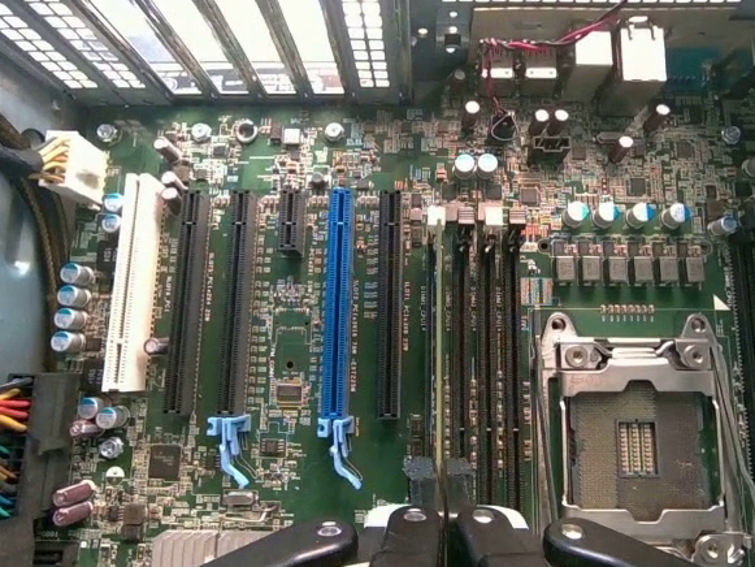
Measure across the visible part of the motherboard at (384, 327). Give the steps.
Physical span ≈ 26.5 cm
Edge pixels: (83, 327), (736, 327)
Span in the image = 736 − 83 = 653 px
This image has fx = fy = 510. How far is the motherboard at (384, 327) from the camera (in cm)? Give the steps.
Depth = focal length × physical span ÷ span in the image = 510 × 26.5 ÷ 653 = 20.7 cm
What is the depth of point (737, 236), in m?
0.207
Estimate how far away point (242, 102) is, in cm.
22.4
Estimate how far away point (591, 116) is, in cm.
22.2
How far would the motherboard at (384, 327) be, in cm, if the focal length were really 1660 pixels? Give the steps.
Depth = focal length × physical span ÷ span in the image = 1660 × 26.5 ÷ 653 = 67.4 cm
